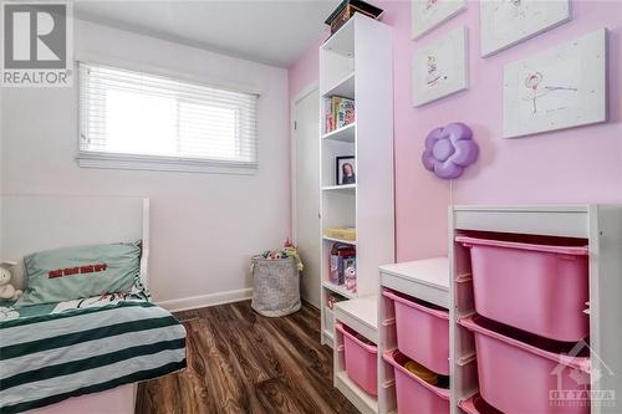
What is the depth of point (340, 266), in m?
1.924
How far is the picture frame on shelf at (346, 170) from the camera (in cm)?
202.7
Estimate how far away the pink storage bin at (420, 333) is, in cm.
105.5
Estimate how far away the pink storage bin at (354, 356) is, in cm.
132.3
